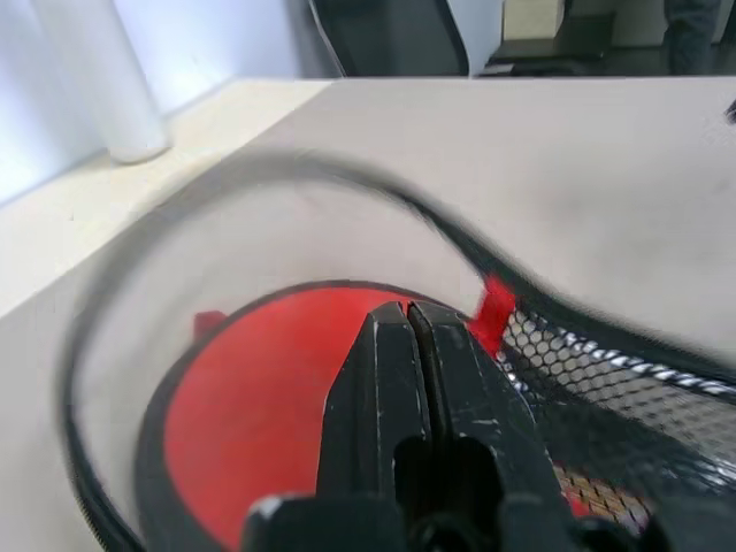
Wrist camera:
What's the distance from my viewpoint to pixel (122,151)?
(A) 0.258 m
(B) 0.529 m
B
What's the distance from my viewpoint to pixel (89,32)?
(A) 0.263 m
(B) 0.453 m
B
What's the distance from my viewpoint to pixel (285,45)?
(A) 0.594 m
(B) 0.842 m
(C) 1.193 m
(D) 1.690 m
B
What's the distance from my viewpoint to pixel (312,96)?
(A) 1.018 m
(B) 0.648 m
B
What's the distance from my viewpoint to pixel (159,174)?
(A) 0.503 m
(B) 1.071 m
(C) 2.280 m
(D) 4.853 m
A
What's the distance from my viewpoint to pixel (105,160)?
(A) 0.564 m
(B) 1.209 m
A
